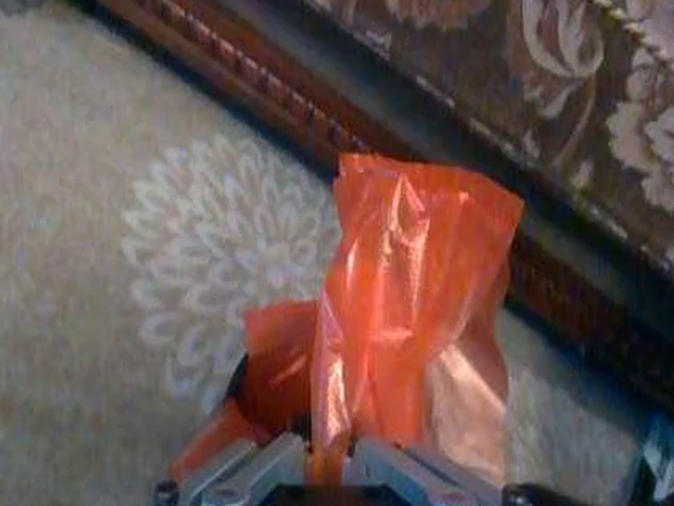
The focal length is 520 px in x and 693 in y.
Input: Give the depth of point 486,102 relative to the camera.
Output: That's 0.686 m.
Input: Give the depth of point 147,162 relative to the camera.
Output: That's 0.744 m.
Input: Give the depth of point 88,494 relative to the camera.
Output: That's 0.489 m.
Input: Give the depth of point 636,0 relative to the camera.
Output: That's 0.669 m.
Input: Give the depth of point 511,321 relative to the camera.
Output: That's 1.060 m.
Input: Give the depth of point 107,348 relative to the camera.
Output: That's 0.572 m.
